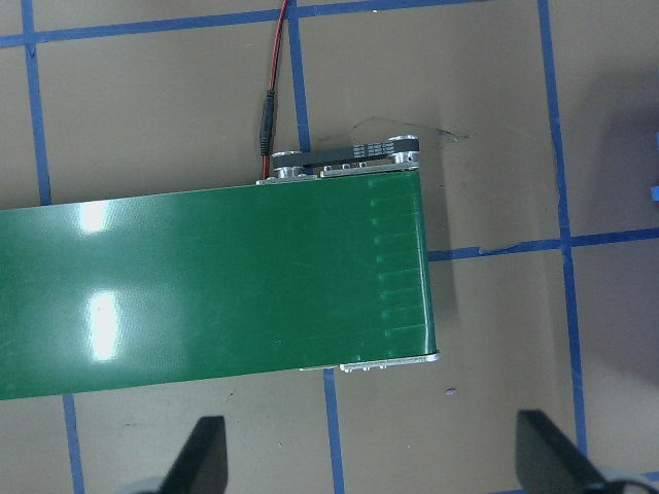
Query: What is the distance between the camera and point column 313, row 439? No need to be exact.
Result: Point column 313, row 439 sits about 45 centimeters away.
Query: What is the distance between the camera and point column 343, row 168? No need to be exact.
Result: Point column 343, row 168 sits about 38 centimeters away.
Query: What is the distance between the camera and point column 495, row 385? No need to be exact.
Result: Point column 495, row 385 sits about 46 centimeters away.
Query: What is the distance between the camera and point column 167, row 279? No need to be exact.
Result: Point column 167, row 279 sits about 38 centimeters away.
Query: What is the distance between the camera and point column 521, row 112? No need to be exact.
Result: Point column 521, row 112 sits about 45 centimeters away.
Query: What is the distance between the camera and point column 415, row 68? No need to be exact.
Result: Point column 415, row 68 sits about 45 centimeters away.
